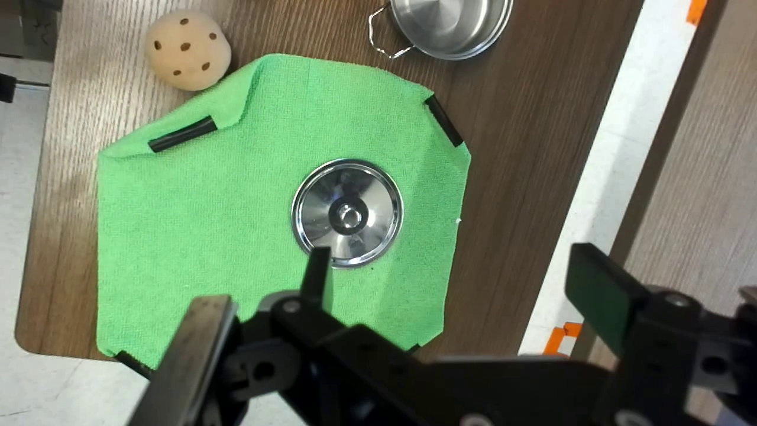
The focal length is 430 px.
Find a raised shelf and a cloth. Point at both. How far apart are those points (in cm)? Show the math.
Raised shelf: pixel (697, 189), depth ≈ 39.9 cm
Cloth: pixel (200, 219), depth ≈ 34.8 cm
Difference across the image ≈ 43.6 cm
Depth difference = 39.9 - 34.8 = 5.1 cm
Straight-line distance = √(difference across the image² + depth difference²) = √(43.6² + 5.1²) = 43.9 cm
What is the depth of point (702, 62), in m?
0.372
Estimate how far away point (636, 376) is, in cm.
8.1
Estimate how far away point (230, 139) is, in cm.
33.7
